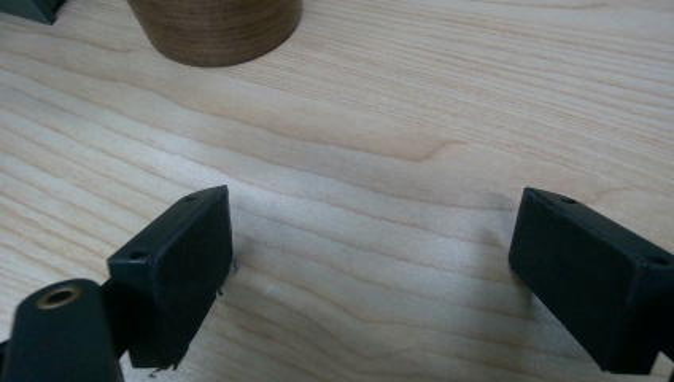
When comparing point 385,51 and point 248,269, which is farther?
point 385,51

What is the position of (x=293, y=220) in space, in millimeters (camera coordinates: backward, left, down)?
(-106, 13, 9)

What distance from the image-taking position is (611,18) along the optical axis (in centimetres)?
14.7

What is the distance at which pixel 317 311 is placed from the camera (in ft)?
0.31

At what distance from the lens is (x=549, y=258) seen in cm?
7.5

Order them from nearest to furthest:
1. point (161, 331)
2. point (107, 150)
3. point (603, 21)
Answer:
point (161, 331)
point (107, 150)
point (603, 21)

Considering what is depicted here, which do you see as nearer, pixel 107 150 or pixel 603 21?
pixel 107 150

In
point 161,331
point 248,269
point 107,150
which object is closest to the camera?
point 161,331

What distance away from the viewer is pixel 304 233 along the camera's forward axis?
104 millimetres

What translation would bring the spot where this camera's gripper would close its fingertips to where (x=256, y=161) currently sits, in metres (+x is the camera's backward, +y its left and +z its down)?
(-0.003, 0.036, -0.016)

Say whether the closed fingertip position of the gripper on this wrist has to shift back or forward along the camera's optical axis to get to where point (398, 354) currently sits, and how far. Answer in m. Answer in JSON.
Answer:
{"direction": "back", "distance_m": 0.024}

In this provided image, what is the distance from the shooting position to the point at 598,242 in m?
0.06

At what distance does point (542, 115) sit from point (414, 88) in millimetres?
47

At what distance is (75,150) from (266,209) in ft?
0.24

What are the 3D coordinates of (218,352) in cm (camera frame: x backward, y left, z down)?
(-8.9, 3.0, 4.2)

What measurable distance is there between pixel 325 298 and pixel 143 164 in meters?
0.08

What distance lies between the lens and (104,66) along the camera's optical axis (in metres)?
0.14

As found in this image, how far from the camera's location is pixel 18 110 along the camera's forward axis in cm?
12.8

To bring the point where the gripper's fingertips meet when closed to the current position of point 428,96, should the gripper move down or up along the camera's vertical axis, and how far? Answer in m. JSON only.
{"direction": "up", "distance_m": 0.042}

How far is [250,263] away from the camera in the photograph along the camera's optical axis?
0.10 metres

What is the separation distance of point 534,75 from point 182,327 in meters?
0.14

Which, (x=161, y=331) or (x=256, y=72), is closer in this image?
(x=161, y=331)

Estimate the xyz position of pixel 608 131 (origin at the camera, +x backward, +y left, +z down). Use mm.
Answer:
(-120, -95, -21)

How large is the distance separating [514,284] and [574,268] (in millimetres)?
29

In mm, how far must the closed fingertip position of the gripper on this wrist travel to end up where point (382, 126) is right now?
31

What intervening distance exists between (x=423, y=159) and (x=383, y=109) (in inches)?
0.98

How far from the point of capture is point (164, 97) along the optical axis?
0.425 ft
